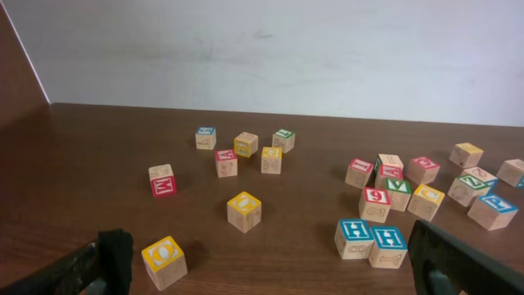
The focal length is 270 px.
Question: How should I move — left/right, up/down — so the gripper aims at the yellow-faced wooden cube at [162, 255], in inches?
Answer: 3.7in to the left; 5.1in down

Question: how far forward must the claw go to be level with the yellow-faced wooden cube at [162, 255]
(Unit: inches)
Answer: About 4.3in

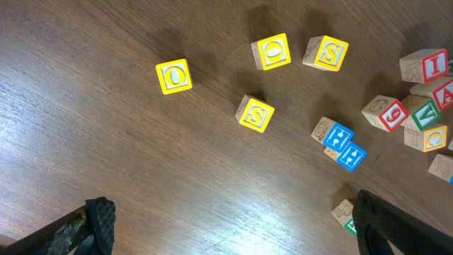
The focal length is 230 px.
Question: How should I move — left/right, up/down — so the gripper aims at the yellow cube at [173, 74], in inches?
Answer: 2.1in to the left; 0.8in up

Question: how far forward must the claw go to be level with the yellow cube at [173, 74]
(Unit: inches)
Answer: About 6.2in

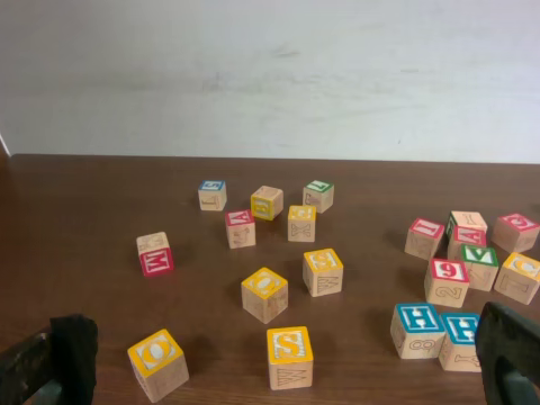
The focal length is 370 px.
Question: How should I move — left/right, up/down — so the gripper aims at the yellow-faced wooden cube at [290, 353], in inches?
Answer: 0.5in to the right; 5.4in down

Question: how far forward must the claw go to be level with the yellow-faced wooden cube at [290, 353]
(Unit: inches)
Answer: About 4.5in

